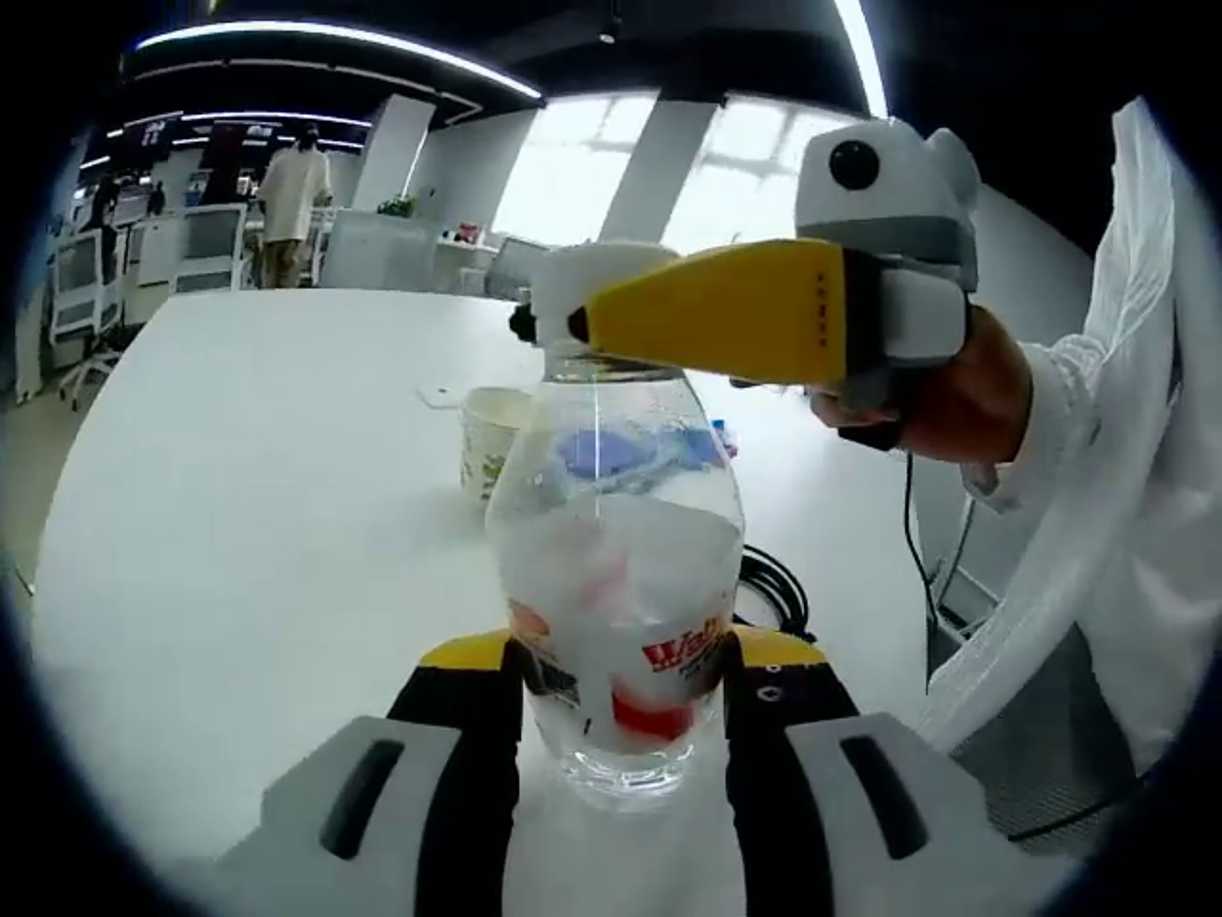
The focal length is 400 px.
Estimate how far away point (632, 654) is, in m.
0.079
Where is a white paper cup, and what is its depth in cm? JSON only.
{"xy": [489, 425], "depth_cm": 25.5}
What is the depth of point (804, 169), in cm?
12.5
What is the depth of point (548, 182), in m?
3.366
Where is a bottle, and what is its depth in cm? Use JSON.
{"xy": [613, 507], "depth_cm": 7.4}
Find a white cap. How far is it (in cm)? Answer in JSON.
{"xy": [569, 276], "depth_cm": 6.7}
